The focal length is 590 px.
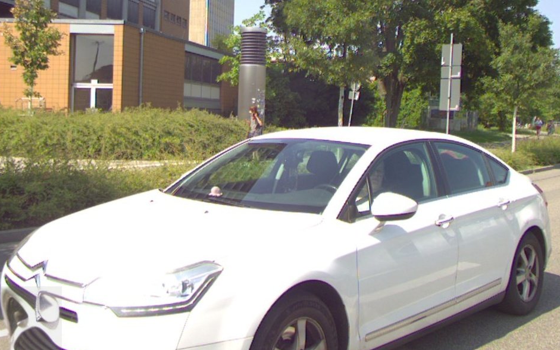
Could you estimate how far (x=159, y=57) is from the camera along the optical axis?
89.7 ft

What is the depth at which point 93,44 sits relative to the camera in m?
26.6

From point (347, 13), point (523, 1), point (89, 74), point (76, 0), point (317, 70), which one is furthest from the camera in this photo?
point (76, 0)

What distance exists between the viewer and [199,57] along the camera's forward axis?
32.3 metres

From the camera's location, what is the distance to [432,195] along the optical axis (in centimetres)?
428

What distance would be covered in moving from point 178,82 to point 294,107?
41.1 ft

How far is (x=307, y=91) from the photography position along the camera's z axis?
45.9 meters

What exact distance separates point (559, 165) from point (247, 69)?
12.2 m

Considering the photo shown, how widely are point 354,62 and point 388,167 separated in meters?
10.2

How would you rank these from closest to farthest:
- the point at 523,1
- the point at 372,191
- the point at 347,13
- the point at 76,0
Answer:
the point at 372,191 → the point at 347,13 → the point at 523,1 → the point at 76,0

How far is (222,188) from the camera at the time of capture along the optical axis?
3.88m

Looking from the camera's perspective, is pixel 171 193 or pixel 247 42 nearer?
pixel 171 193

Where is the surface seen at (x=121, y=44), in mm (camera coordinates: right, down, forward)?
(-6720, -5286, 24098)

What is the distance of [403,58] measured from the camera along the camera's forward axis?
109 ft

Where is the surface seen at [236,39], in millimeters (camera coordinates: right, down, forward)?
(-1799, -5361, 24099)

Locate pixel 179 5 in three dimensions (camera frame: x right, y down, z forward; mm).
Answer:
(-10448, -17009, 59766)

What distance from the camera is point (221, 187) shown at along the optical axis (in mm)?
3903

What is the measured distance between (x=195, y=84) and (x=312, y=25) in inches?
784

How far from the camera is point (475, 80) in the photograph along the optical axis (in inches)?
1685

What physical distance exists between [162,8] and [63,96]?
110 ft

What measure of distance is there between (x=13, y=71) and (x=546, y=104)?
58.8 metres

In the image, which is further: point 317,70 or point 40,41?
point 40,41
